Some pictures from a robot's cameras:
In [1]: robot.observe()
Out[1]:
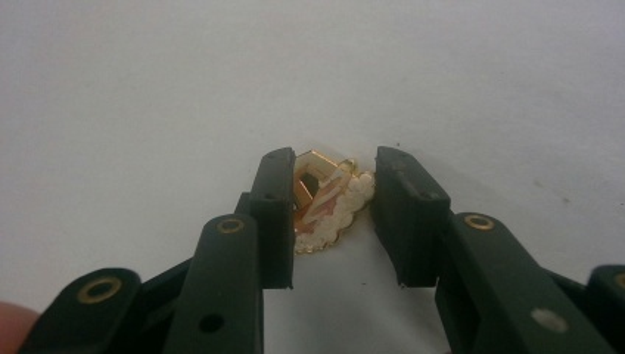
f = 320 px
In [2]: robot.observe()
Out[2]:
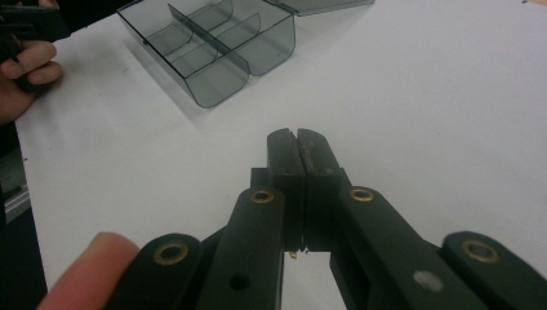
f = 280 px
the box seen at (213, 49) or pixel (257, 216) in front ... pixel (257, 216)
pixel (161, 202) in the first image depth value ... 0.129 m
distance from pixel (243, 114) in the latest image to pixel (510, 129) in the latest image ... 0.211 m
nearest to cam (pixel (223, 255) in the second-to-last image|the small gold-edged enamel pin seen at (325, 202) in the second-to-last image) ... pixel (223, 255) in the second-to-last image
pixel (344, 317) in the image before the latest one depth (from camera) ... 0.103 m
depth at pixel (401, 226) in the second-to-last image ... 0.079 m
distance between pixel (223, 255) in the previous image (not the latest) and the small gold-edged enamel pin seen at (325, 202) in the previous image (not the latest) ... 0.040 m
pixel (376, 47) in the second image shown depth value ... 0.285 m
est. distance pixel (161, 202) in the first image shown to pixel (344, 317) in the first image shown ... 0.083 m
